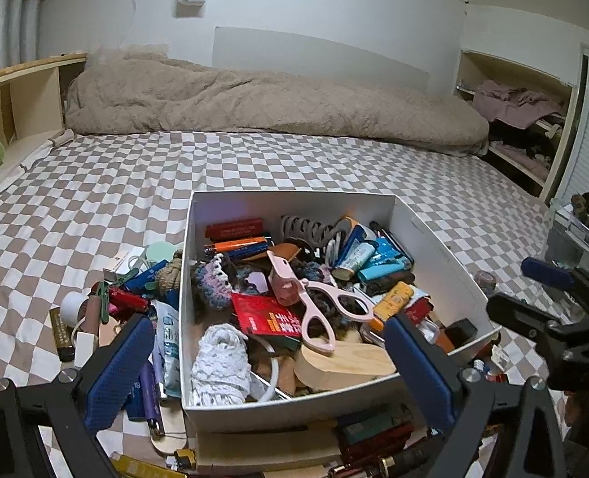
**Question:** Along the viewing direction, how far away is the red tube @ (130, 300)?
**Answer:** Roughly 10.9in.

**Question:** distance from camera to the checked bedsheet @ (90, 200)?
**Answer:** Roughly 17.4in.

**Question:** depth from camera for the spot at (315, 44)
**Answer:** Roughly 41.0in.

**Question:** I need to know which of the white tape roll @ (74, 305) and the spot at (354, 464) is farther from the camera.
**Answer:** The white tape roll @ (74, 305).

